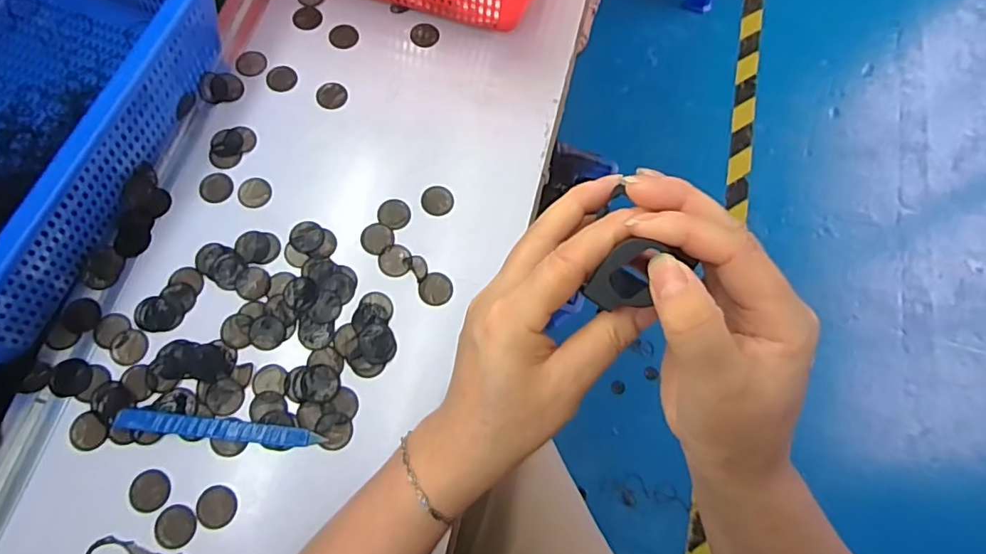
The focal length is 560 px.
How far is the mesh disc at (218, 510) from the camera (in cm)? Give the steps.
Edges: (216, 485), (216, 529)
Real span parallel to the image plane ≈ 3.1 cm
Span in the image = 529 − 485 = 44 px
Depth = focal length × real span / span in the image = 560 × 3.1 / 44 = 39.5 cm
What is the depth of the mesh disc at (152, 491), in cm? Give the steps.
Edges: (149, 469), (149, 513)
Real span parallel to the image plane ≈ 3.1 cm
Span in the image = 513 − 469 = 44 px
Depth = focal length × real span / span in the image = 560 × 3.1 / 44 = 39.5 cm
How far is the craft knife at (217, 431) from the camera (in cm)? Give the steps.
Edges: (114, 417), (323, 442)
Real span parallel to the image plane ≈ 15.5 cm
Span in the image = √((323 − 114)² + (442 − 417)²) = 210 px
Depth = focal length × real span / span in the image = 560 × 15.5 / 210 = 41.3 cm
